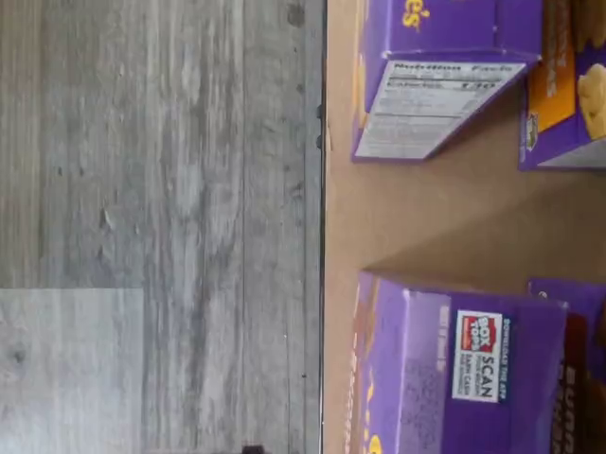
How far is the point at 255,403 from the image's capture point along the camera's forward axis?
42.9 cm

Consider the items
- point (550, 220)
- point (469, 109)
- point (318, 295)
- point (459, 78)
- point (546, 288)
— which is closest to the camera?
point (459, 78)

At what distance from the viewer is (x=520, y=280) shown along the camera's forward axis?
359mm

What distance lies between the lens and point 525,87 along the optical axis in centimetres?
35.1

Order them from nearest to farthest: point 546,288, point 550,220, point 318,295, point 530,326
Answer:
1. point 530,326
2. point 546,288
3. point 550,220
4. point 318,295

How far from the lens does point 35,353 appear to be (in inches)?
17.03

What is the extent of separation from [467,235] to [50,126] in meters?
0.32

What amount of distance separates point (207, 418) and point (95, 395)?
86mm

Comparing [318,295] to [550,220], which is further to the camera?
[318,295]

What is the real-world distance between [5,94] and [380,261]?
313 millimetres

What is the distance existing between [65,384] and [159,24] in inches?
11.07

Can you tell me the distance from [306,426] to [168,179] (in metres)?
0.21

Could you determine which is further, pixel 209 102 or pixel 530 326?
pixel 209 102

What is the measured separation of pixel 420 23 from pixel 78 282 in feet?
1.15

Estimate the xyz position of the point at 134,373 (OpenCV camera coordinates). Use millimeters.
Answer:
(-132, 102, 431)

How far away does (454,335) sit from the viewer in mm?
161

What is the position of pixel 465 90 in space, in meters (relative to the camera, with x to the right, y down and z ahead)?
(0.053, -0.051, 0.198)

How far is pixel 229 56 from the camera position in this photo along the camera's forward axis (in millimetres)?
436

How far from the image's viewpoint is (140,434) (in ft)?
1.41

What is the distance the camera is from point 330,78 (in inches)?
14.45

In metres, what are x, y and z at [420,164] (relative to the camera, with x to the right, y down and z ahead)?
(0.070, -0.047, 0.362)

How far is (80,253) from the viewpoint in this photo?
1.423 ft

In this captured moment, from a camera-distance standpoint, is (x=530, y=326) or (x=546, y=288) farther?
(x=546, y=288)
